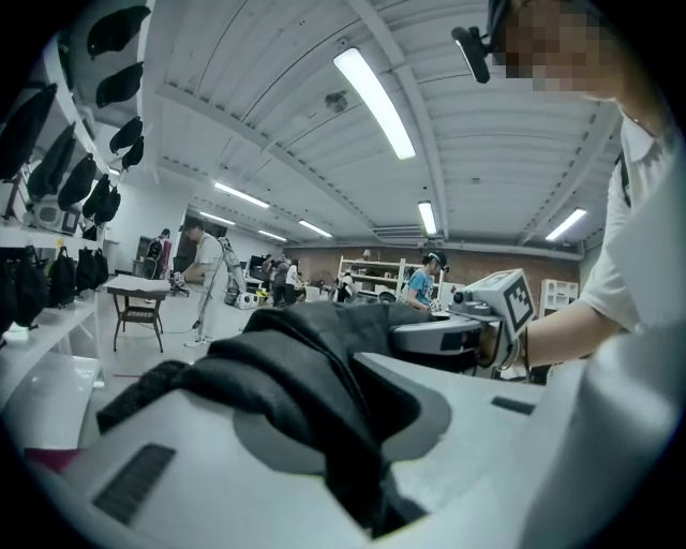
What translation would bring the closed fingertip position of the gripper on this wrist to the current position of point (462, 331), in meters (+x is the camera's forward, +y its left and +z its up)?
(0.046, -0.132, -0.014)

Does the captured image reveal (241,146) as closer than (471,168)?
No

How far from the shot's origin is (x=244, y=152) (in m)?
2.07

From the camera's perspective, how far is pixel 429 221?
2.75 meters

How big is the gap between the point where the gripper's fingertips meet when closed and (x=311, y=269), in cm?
521.0

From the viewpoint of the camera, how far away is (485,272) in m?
3.21

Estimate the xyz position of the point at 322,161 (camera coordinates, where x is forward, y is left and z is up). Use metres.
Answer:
(2.250, 0.311, 1.785)

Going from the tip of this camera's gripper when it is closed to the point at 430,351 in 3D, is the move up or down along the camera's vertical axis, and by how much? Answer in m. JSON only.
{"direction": "down", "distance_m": 0.033}

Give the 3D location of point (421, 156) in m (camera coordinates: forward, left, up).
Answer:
(1.748, -1.070, 1.578)

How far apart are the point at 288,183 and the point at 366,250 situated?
2.76 metres

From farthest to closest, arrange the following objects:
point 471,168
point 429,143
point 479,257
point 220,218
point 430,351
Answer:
point 220,218
point 479,257
point 471,168
point 429,143
point 430,351

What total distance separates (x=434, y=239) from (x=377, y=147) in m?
2.92

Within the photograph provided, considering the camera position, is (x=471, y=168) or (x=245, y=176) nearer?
(x=471, y=168)

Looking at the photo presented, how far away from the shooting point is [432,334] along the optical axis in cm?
15.5

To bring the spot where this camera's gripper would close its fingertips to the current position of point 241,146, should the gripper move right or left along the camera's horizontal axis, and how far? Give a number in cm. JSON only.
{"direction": "left", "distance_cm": 159.8}

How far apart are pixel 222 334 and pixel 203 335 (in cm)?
47.7

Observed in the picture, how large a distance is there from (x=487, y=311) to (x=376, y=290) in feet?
14.06

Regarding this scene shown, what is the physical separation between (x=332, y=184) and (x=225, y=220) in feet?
12.46

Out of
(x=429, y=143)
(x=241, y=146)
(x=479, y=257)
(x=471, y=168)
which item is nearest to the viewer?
(x=429, y=143)

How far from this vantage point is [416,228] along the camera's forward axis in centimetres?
386.1

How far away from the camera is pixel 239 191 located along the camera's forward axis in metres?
2.71

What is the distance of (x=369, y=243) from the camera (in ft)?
15.47

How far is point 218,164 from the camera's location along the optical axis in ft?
7.63

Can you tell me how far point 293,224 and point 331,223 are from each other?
1.19 meters

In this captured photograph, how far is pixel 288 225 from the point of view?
15.826ft

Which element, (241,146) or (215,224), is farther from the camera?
(215,224)

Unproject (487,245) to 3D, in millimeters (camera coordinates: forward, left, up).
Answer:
(3114, -3534, 700)
